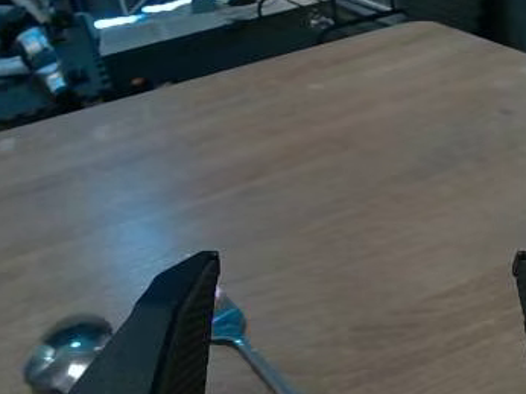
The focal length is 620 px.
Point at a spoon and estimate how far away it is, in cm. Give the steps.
Location: (72, 344)
Edge pixels: (34, 393), (93, 315)
Apparent span = √((93 − 34)² + (393 − 315)²) = 98 px
Physical span ≈ 4.4 cm
Distance from the camera = focal length × physical span / apparent span = 620 × 4.4 / 98 = 27.8 cm
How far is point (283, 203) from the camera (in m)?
0.382
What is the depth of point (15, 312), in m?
0.322
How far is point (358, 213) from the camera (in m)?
0.358
